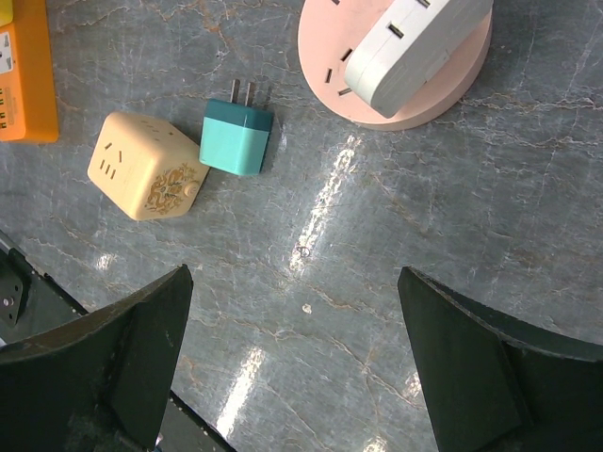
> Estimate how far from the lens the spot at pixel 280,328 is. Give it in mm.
Roughly 275 mm.
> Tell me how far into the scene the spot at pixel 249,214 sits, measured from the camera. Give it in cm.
Close to 27.5 cm.
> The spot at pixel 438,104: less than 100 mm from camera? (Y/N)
N
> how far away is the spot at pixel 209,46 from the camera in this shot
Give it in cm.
Maybe 27.3 cm.
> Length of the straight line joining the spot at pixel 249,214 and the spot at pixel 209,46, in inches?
My estimate is 5.1 in.
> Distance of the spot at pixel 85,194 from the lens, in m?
That's 0.356 m.
